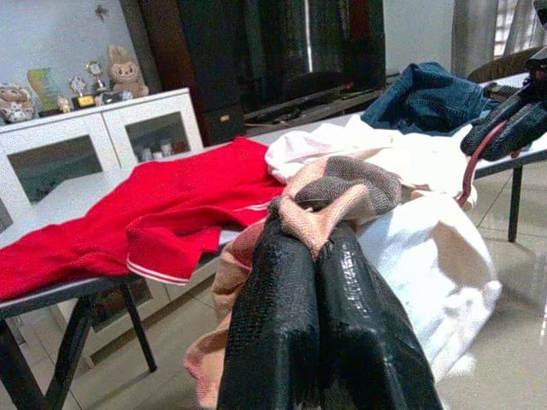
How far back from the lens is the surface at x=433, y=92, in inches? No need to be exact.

about 28 inches

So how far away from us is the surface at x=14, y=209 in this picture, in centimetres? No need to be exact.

about 101 centimetres

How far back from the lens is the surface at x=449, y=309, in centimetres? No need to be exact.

about 14 centimetres

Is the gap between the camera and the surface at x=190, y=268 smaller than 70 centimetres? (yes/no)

yes

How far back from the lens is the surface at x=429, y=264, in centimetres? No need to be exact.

about 14 centimetres

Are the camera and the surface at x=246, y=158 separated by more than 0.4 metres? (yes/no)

yes

